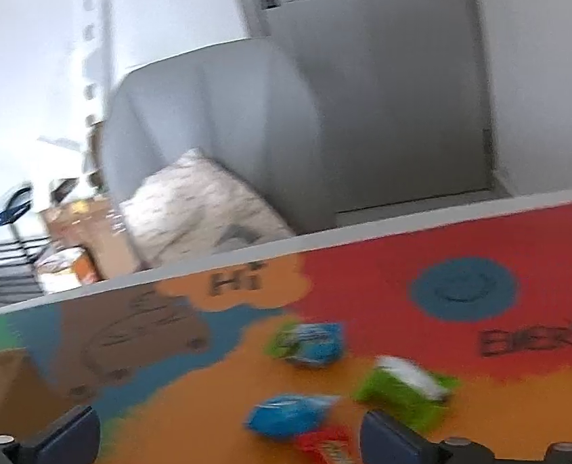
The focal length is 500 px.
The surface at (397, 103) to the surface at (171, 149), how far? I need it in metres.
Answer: Roughly 1.15 m.
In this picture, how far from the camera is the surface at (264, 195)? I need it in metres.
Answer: The camera is 1.08 m from the surface at (264, 195).
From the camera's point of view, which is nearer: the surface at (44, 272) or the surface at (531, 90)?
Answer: The closer one is the surface at (531, 90).
